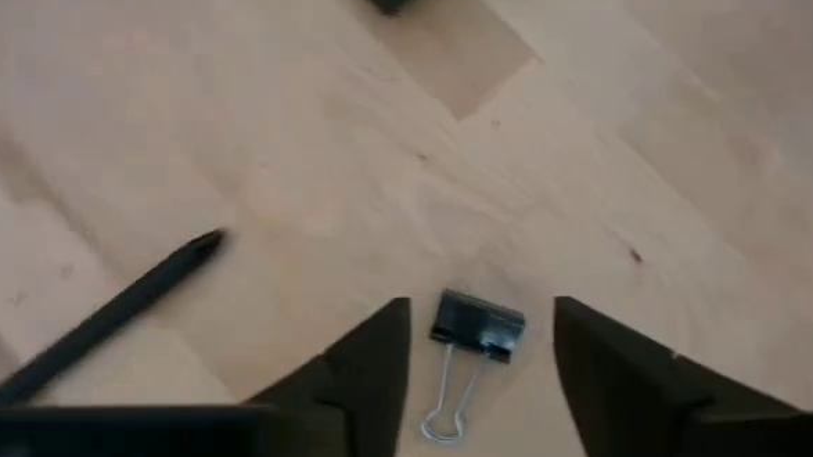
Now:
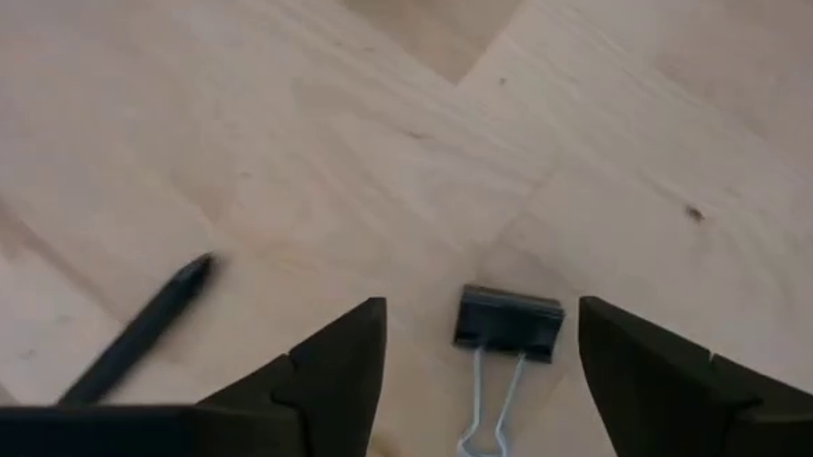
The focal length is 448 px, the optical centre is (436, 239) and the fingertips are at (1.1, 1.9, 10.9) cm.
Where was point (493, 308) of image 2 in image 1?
[468, 311]
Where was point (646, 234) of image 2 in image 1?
[597, 268]
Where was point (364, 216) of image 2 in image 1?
[365, 218]
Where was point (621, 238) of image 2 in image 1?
[577, 268]
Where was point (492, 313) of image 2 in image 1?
[466, 316]
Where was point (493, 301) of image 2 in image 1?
[468, 305]
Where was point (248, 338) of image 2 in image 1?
[244, 310]
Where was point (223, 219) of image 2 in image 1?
[236, 200]
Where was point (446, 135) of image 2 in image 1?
[446, 160]
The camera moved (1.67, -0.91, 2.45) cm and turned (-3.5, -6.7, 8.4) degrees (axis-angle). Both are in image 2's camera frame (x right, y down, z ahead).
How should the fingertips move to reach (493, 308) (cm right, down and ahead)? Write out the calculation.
Match in image 1: (468, 311)
Lens distortion: small
Without the rotation = (468, 311) rotated by (3.5, 6.7, -8.4) degrees = (529, 275)
Parallax in x = 529 - 493 = 36 px
Pixels from centre = 529 - 436 = 93 px
Depth = (focal length * move right - pixels from centre * move ahead) / parallax = (448 * 1.67 - 93 * 2.45) / 36 = (748.16 - 227.85) / 36 = 520.31 / 36 = 14.5 cm
Right of the camera = (x - centre x) * depth / focal length = (493 - 436) * 14.5 / 448 = 1.8 cm
Down from the camera = (y - centre y) * depth / focal length = (308 - 239) * 14.5 / 448 = 2.2 cm
Offset = (right, down, depth) - fingertips = (1.8, 2.2, 14.5) - (1.1, 1.9, 10.9) = (0.7, 0.3, 3.6) cm
Between the fingers? no
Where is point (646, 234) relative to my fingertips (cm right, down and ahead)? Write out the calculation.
Match in image 1: (597, 268)
Lens distortion: small
Without the rotation = (597, 268) rotated by (3.5, 6.7, -8.4) degrees = (659, 212)
Parallax in y = 212 - 234 = -22 px
Pixels from centre = 212 - 239 = -27 px
Depth = (focal length * move down - pixels from centre * move ahead) / parallax = (448 * (-0.91) - (-27) * 2.45) / (-22) = (-407.68 - (-66.15)) / (-22) = -341.53 / (-22) = 15.5 cm
Right of the camera = (x - centre x) * depth / focal length = (646 - 436) * 15.5 / 448 = 7.3 cm
Down from the camera = (y - centre y) * depth / focal length = (234 - 239) * 15.5 / 448 = -0.2 cm
Offset = (right, down, depth) - fingertips = (7.3, -0.2, 15.5) - (1.1, 1.9, 10.9) = (6.2, -2.1, 4.6) cm
Between the fingers? no
